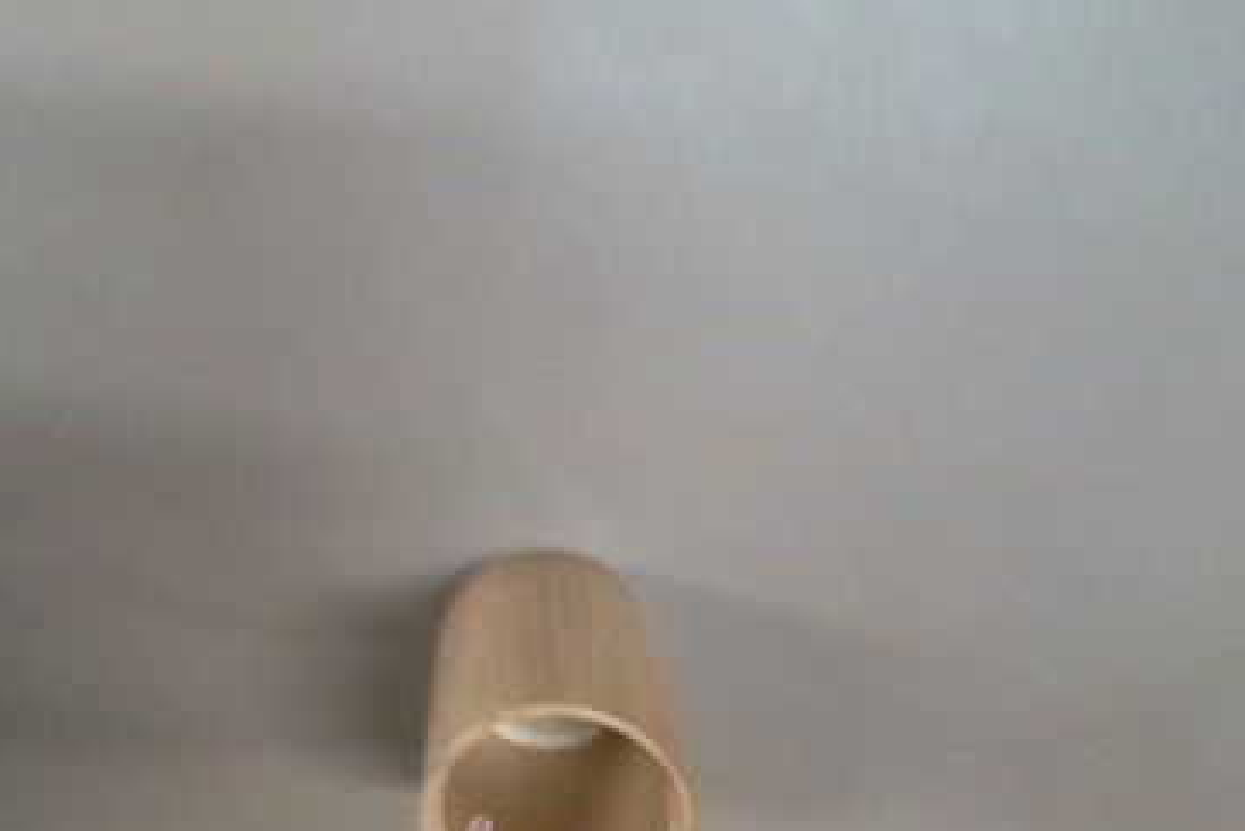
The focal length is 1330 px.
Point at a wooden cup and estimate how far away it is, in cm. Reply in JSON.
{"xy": [555, 743], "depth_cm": 49.0}
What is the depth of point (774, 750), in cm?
50.8
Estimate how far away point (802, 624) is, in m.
0.489
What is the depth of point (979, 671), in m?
0.494
